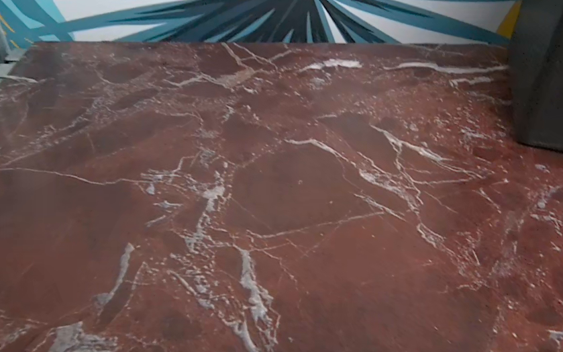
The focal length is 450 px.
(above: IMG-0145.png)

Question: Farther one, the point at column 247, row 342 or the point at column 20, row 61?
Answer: The point at column 20, row 61.

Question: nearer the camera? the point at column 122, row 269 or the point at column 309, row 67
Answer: The point at column 122, row 269.

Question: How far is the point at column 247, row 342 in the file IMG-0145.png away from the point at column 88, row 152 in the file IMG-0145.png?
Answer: 0.18m.

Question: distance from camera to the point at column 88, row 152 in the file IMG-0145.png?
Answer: 0.31m.

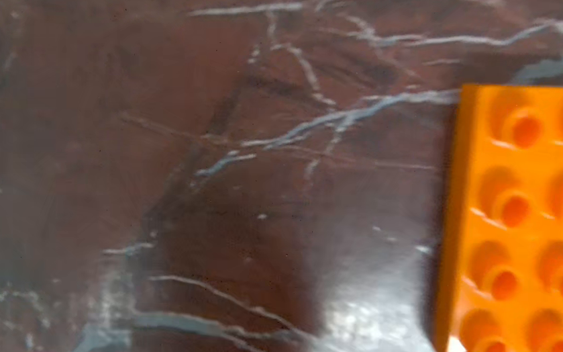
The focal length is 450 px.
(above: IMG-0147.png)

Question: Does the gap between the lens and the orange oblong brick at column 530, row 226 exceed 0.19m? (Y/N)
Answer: N.

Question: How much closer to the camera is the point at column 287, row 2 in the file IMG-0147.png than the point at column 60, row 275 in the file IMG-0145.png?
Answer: 0.14m.

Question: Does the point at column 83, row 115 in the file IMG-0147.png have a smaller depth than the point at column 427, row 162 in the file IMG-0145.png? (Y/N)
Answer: Y.

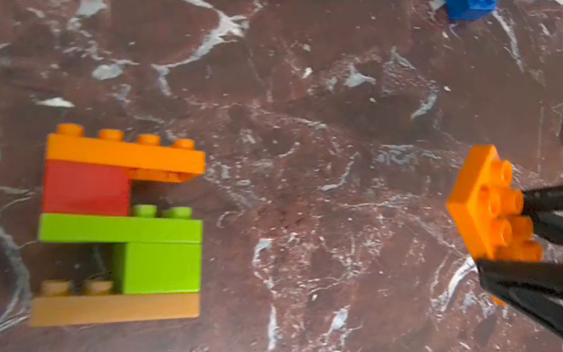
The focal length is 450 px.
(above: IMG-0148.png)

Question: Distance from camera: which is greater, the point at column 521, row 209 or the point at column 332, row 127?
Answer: The point at column 332, row 127.

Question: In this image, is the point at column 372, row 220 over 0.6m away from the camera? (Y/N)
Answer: N.

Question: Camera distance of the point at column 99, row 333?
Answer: 0.19m.

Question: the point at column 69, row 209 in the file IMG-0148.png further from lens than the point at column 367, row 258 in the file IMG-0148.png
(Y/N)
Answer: N.

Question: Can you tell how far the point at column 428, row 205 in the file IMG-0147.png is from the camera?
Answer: 0.11m.

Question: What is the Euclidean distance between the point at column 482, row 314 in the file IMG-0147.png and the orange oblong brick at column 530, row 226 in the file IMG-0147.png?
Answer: 0.02m.

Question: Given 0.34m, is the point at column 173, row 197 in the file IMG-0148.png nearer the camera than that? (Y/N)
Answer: Y.

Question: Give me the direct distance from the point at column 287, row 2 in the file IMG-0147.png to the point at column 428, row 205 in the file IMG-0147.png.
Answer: 0.06m.

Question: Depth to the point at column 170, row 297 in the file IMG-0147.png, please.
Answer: 0.11m.

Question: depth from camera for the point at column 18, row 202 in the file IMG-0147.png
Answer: 0.10m.

